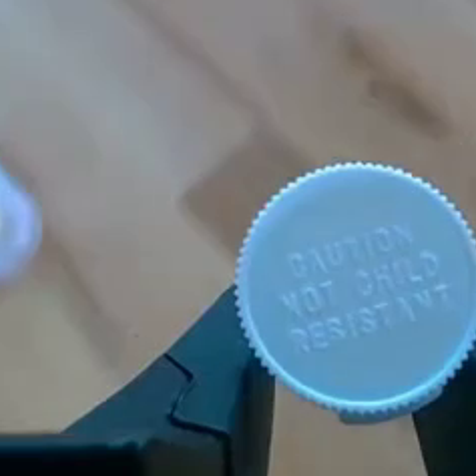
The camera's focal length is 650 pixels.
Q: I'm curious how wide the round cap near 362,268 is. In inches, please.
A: Best guess: 1.0 inches.
